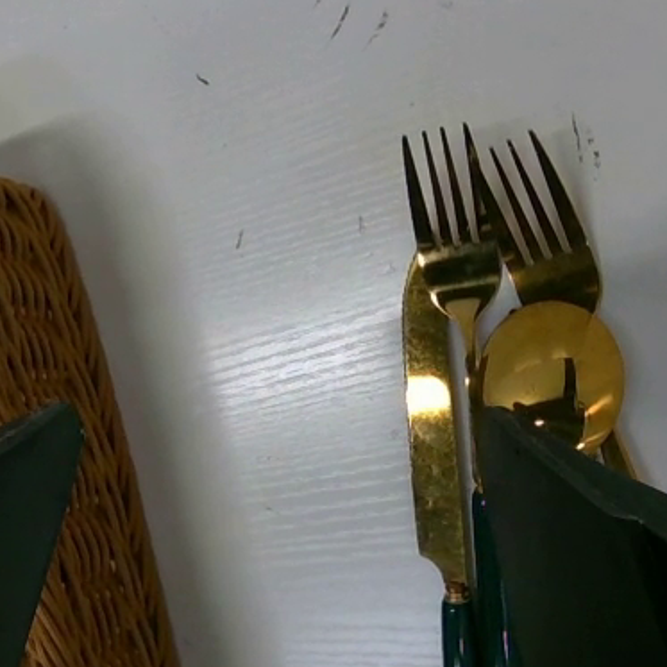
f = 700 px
Input: What's the distance to the gold knife blade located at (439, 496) from the camera position?
Output: approximately 0.223 metres
Input: The gold knife blade sits on which side of the fingers, left or right?
Output: right
